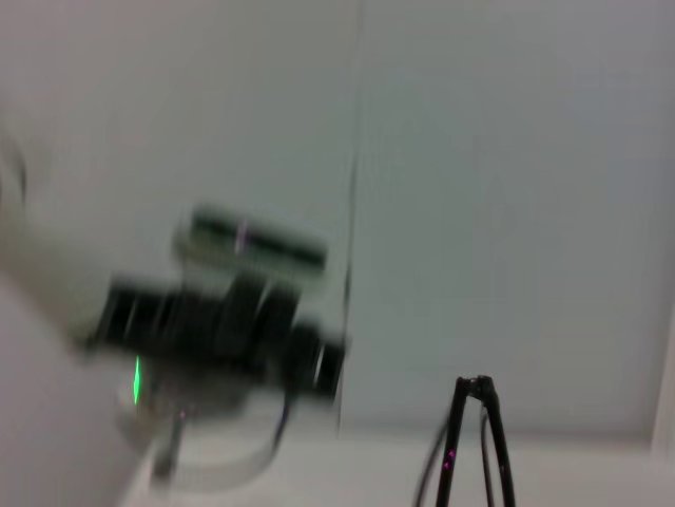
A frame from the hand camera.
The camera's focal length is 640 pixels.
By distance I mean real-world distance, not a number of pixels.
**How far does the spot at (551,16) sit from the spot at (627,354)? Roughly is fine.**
0.36 metres

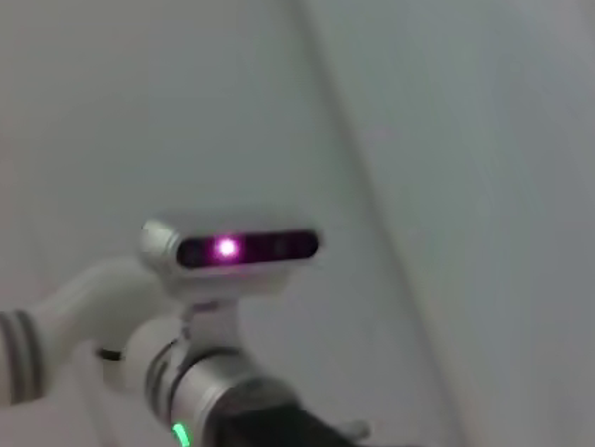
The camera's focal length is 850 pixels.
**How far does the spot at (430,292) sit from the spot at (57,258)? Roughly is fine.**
0.38 metres

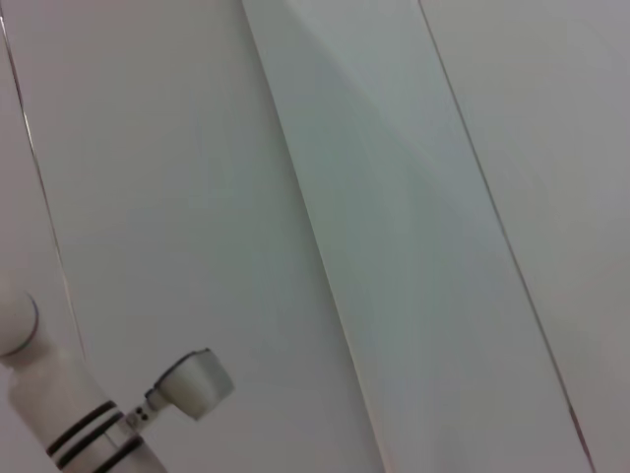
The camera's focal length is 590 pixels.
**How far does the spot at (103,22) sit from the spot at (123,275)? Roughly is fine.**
0.36 metres

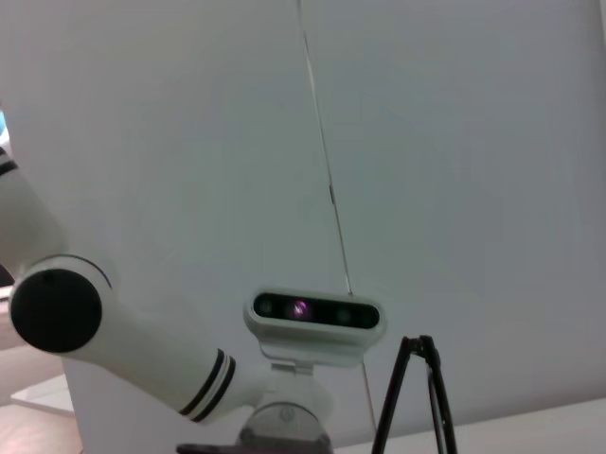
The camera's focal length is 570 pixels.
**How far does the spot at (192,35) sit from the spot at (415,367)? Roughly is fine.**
0.50 metres

